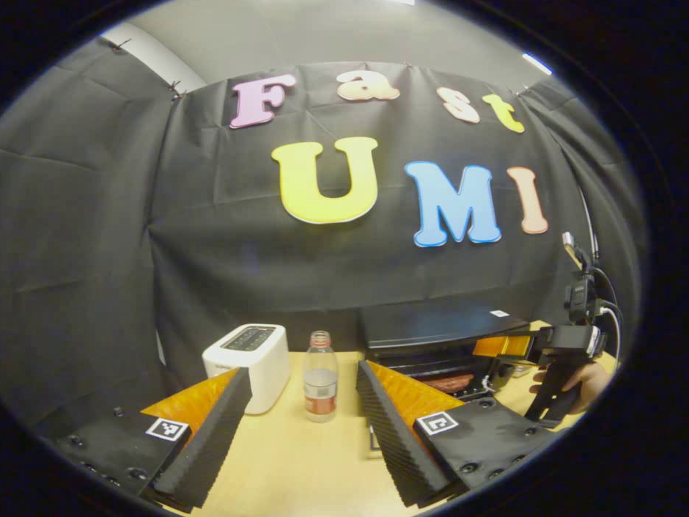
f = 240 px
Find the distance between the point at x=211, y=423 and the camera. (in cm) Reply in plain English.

Relative to the camera, the point at x=211, y=423 sits at a depth of 6.3 cm.

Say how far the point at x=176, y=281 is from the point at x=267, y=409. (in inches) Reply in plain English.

The straight-line distance between the point at x=176, y=281 and the point at x=267, y=409 is 23.9 in.

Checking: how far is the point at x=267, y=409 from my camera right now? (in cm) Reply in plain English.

The point at x=267, y=409 lies at roughly 40.4 cm from the camera.

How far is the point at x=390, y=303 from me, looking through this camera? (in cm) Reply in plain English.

The point at x=390, y=303 lies at roughly 74.6 cm from the camera.

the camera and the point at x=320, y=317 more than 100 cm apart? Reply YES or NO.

NO

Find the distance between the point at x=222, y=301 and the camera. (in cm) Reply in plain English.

Looking through the camera, the point at x=222, y=301 is about 72.1 cm away.

